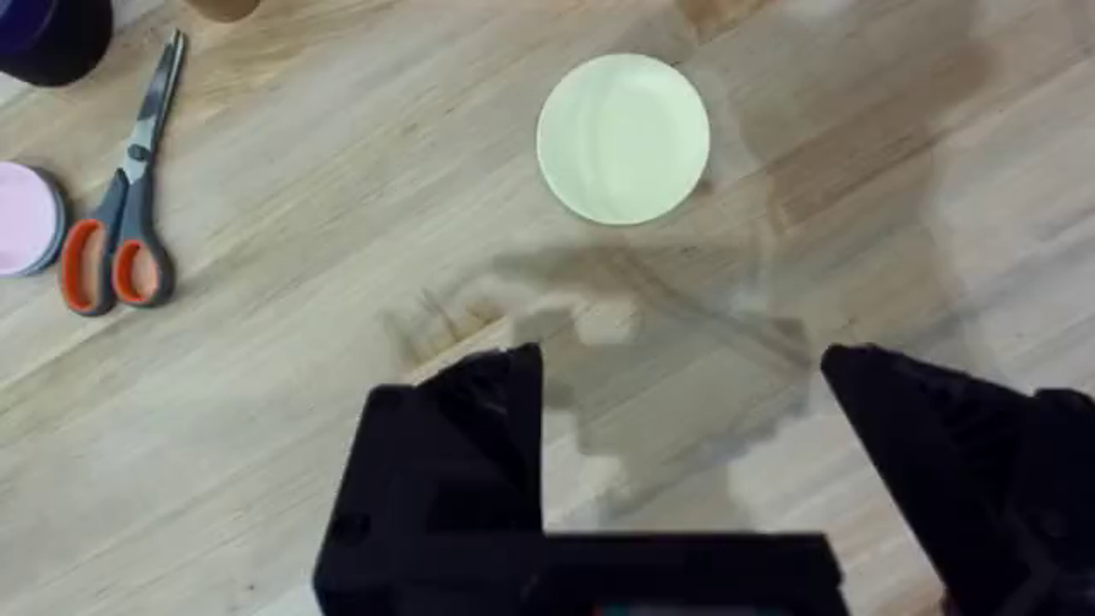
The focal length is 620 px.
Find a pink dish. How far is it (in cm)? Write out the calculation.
Pixel: (26, 218)
Edge pixels: (36, 168), (36, 272)
Span in the image = 272 − 168 = 104 px
True span ≈ 7.3 cm
Depth = focal length × true span ÷ span in the image = 620 × 7.3 ÷ 104 = 43.5 cm
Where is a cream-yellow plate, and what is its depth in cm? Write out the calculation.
Pixel: (623, 139)
Edge pixels: (536, 139), (710, 139)
Span in the image = 710 − 536 = 174 px
True span ≈ 11.6 cm
Depth = focal length × true span ÷ span in the image = 620 × 11.6 ÷ 174 = 41.3 cm
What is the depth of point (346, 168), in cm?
43.6
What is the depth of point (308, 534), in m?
0.43
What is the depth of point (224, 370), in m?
0.44
